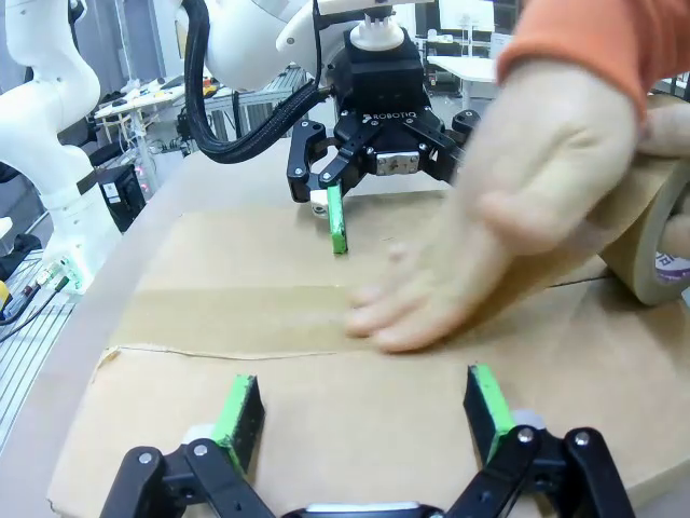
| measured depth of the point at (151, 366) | 17.2 centimeters |
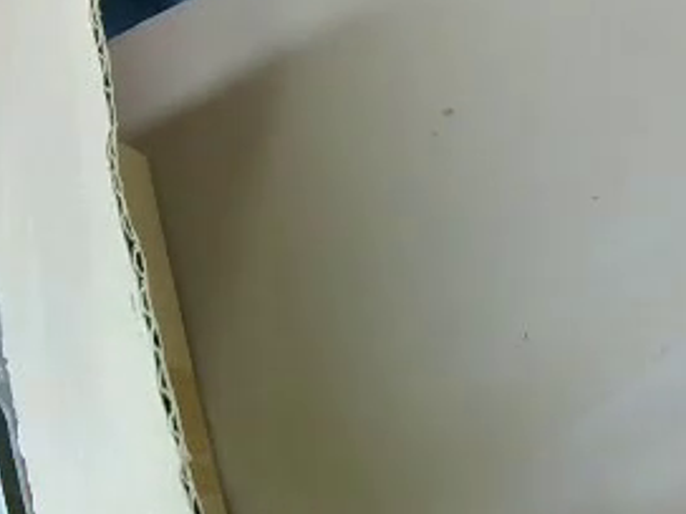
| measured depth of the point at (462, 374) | 30.0 centimeters |
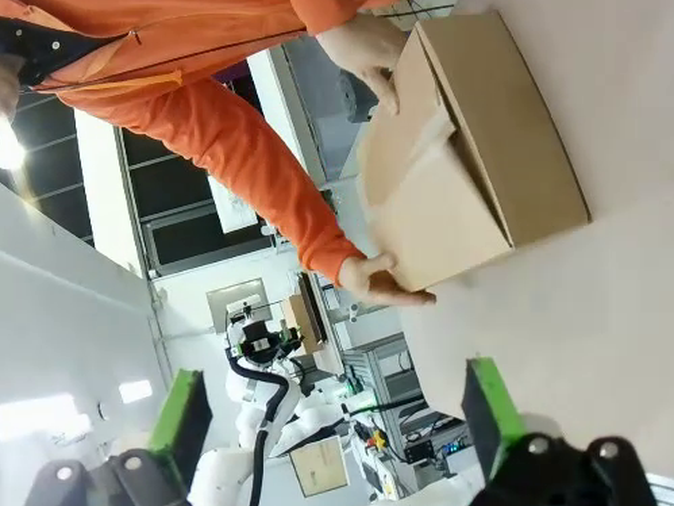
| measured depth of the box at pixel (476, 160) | 43.7 centimeters |
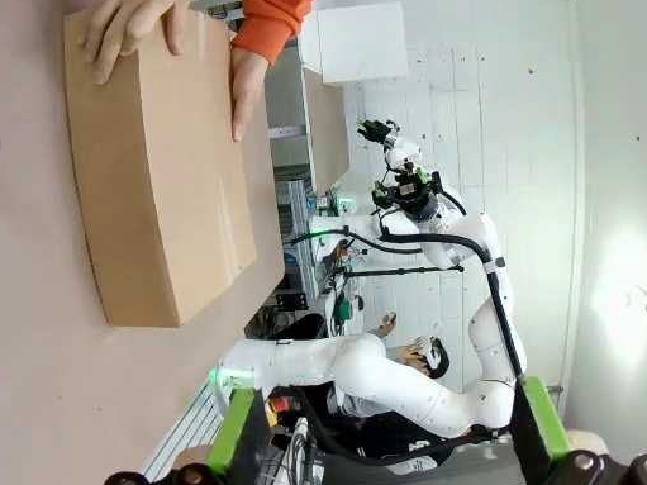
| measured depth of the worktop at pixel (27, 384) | 34.6 centimeters |
